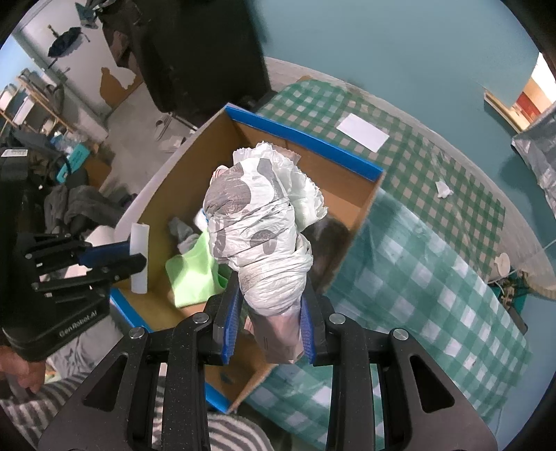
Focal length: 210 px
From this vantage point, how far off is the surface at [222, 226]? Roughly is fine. Approximately 4 in
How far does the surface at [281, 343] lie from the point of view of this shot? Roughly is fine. Approximately 4 in
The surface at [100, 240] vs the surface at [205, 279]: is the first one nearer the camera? No
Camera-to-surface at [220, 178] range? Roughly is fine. Approximately 4 in
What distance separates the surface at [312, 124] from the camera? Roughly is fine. Approximately 31 in
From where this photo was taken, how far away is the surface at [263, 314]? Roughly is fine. Approximately 4 in
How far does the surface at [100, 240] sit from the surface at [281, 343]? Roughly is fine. Approximately 37 in
